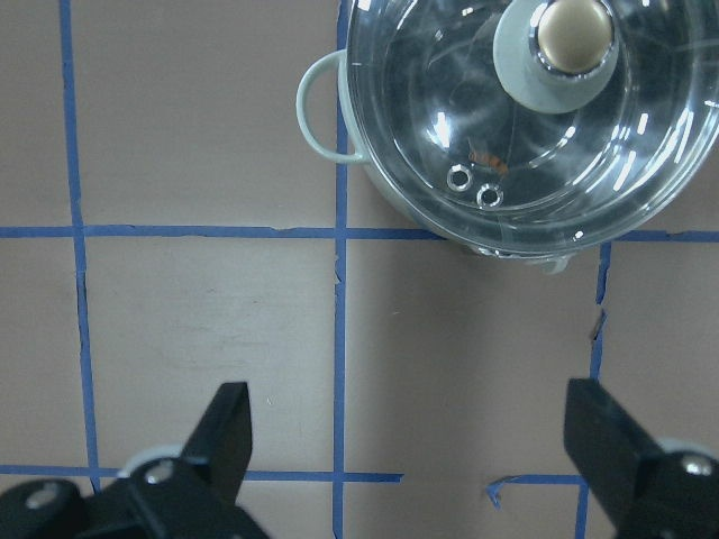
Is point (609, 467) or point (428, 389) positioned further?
point (428, 389)

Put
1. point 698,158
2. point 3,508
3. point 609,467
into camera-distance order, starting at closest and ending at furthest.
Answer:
point 3,508 → point 609,467 → point 698,158

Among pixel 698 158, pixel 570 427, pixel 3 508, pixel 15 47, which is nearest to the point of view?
pixel 3 508

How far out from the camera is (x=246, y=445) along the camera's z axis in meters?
0.141

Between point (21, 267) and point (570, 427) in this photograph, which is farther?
point (21, 267)

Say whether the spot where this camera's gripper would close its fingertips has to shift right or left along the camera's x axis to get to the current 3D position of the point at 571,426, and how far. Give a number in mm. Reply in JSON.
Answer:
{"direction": "right", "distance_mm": 43}

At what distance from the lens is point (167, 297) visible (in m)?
0.484

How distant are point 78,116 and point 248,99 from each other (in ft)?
0.497

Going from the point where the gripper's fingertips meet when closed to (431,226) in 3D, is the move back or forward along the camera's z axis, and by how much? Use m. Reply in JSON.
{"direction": "forward", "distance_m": 0.188}

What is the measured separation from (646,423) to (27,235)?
60.2cm

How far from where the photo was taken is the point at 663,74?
351 mm

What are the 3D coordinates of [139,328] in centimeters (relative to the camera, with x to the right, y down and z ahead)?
(-21.3, 5.7, 48.9)

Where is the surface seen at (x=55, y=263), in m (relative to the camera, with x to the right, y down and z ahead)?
(-0.287, -0.004, 0.480)

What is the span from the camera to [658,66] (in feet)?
1.159

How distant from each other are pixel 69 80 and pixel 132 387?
11.15 inches

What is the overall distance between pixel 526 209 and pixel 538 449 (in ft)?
0.803

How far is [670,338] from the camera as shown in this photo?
1.592ft

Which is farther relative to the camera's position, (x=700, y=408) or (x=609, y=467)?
(x=700, y=408)

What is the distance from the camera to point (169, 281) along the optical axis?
1.581ft

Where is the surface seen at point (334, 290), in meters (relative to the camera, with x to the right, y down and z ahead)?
(-0.032, 0.021, 0.482)

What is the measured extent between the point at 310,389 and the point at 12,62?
39.0 cm

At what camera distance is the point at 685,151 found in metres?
0.332

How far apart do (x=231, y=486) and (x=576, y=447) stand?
8.8 centimetres

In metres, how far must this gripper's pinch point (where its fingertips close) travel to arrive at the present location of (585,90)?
0.213

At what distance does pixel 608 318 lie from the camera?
0.483 metres

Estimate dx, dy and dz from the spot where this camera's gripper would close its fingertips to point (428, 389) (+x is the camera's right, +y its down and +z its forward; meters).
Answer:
(0.045, 0.076, 0.336)

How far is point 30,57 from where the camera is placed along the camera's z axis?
453mm
